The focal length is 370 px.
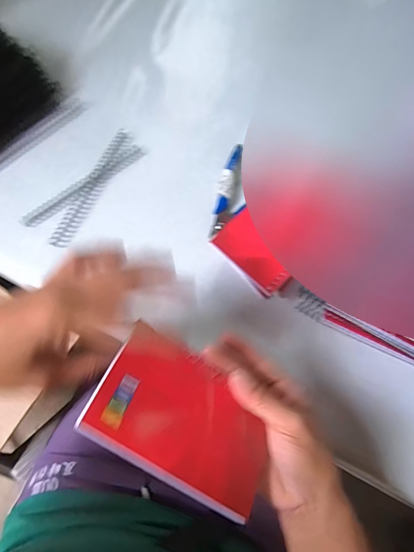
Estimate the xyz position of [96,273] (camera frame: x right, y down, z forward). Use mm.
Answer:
(-79, -2, 264)

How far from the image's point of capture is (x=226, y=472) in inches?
9.77

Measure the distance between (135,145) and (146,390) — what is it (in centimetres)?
31.5

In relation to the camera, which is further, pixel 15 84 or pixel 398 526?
pixel 398 526

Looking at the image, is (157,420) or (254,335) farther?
(254,335)

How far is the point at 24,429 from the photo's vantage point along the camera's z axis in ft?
3.035

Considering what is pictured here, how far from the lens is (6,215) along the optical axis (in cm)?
41.2

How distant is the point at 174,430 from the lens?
9.56 inches

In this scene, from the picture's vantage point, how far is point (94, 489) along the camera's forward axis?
1.404ft

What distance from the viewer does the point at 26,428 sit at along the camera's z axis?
92.6 centimetres

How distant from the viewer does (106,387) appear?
22.8 centimetres

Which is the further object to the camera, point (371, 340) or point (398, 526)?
point (398, 526)

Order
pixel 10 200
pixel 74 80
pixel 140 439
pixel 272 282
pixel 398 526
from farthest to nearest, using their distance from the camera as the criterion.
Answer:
pixel 398 526, pixel 74 80, pixel 10 200, pixel 272 282, pixel 140 439

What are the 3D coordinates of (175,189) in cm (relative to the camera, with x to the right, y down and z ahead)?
(-3.7, -10.2, 43.4)

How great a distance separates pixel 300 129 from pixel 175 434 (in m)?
0.552

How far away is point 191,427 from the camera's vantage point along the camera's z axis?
0.819 ft

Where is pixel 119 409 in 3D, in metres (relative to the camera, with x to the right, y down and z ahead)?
(-0.054, 0.083, 0.228)

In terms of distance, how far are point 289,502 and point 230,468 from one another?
5.1 centimetres

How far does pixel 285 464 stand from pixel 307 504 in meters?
0.030

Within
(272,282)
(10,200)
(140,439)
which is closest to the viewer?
(140,439)

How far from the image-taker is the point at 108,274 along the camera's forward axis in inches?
10.54

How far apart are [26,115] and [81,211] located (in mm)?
155

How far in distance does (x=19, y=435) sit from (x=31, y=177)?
0.751 m
